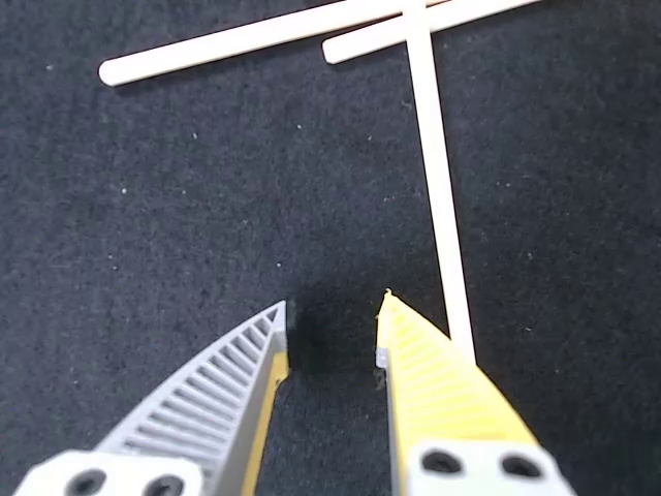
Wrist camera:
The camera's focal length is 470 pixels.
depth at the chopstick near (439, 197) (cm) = 12.0
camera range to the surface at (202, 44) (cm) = 11.8
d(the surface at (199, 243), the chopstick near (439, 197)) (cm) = 6.4
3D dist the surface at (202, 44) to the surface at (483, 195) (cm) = 8.1
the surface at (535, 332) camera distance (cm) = 12.4
